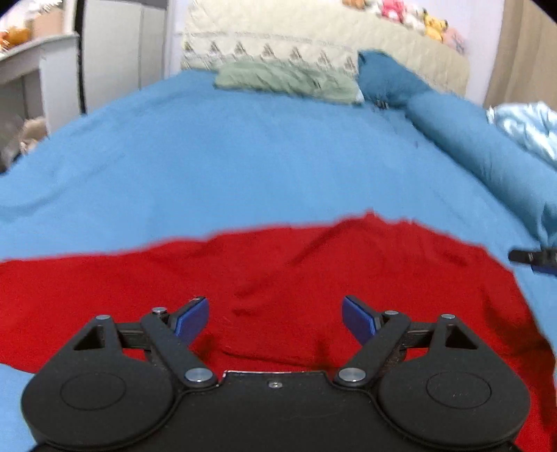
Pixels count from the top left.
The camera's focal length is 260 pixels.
How much distance separates the camera from pixel column 320, row 102? Answer in a sentence. The camera is separated from pixel column 320, row 102 by 905mm.
Which one is farther, camera-wise: the blue bed sheet at column 243, row 167 or the green pillow at column 285, row 78? Answer in a sentence. Of the blue bed sheet at column 243, row 167 and the green pillow at column 285, row 78, the camera is farther from the green pillow.
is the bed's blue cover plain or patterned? plain, solid color
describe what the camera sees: A black two-fingered gripper is over a blue-covered bed with a red garment spread across it, and there are pillows and some small colorful toys at the far end.
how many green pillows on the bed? just one
Does the camera see the red garment at column 313, row 278 from a shorter distance than the blue bolster at column 480, row 149? Yes.
Please compute the straight-line distance between the blue bed sheet at column 243, row 167 and pixel column 448, row 191. Answer in a sentence. The blue bed sheet at column 243, row 167 and pixel column 448, row 191 sit about 446mm from each other.
